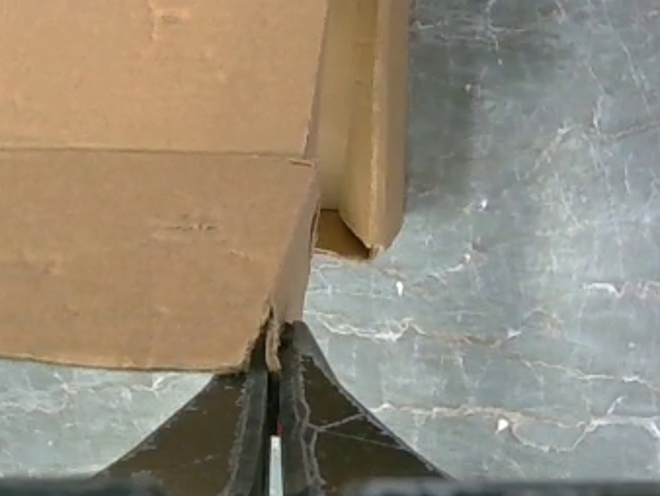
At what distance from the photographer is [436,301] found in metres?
0.346

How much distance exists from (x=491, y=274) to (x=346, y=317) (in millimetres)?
69

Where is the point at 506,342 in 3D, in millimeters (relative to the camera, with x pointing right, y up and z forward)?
(78, -42, 345)

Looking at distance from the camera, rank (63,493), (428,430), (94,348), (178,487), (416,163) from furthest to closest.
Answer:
(428,430) > (416,163) > (94,348) > (178,487) > (63,493)

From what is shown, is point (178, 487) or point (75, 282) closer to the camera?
point (178, 487)

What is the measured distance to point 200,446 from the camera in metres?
0.085

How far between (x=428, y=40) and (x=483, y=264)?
0.099 meters

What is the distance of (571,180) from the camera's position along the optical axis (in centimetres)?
32.1

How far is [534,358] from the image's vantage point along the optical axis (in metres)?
0.344

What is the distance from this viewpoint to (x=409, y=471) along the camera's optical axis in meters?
0.080

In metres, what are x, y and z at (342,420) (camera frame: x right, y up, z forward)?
(0.001, -0.022, 0.095)

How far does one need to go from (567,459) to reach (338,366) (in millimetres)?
112

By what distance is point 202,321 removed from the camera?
131mm

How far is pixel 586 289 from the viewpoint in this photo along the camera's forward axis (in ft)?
1.087

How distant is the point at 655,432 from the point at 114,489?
13.80 inches

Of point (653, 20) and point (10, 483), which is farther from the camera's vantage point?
point (653, 20)

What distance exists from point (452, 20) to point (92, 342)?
0.232 metres

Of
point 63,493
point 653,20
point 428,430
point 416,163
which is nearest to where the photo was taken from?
point 63,493

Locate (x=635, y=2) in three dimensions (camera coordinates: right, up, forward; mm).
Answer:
(117, 94, 299)

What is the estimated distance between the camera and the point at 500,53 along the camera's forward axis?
31.3 centimetres

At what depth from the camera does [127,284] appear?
137 mm

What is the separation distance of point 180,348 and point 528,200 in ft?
0.752

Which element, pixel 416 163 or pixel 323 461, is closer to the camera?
pixel 323 461
